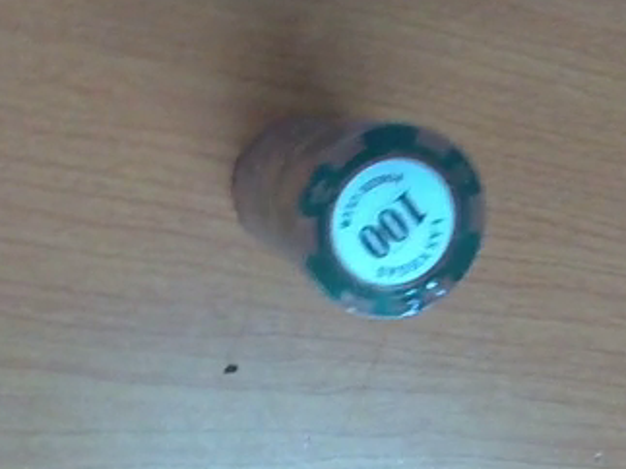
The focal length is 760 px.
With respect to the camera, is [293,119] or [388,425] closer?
[293,119]

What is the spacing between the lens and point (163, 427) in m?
0.220

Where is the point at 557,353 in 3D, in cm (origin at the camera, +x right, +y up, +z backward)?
(7.8, -3.9, -24.9)

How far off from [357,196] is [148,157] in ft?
0.256

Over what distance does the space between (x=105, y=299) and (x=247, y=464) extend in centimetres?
6.8

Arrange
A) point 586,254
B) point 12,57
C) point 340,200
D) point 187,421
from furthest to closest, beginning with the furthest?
point 586,254
point 187,421
point 12,57
point 340,200

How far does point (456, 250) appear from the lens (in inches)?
6.27

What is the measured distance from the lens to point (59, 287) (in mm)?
206

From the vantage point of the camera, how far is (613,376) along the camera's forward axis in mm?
256

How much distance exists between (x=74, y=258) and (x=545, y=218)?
141 mm

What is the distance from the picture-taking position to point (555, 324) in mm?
247

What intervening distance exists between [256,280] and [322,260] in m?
0.071

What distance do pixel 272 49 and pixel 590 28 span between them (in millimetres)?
93

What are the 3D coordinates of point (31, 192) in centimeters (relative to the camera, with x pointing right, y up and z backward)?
(-7.6, 1.1, -20.1)

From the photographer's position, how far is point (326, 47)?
0.214 m

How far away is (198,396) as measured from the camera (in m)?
0.222

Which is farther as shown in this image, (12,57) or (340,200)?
(12,57)

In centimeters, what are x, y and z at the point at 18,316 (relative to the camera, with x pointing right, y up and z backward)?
(-8.2, -2.3, -20.5)

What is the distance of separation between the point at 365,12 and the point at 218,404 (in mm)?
119

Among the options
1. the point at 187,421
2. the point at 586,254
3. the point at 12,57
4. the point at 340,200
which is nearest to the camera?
the point at 340,200

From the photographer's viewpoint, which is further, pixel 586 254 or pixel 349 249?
pixel 586 254

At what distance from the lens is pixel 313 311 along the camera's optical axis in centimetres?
22.6

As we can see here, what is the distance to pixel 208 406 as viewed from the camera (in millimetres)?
223
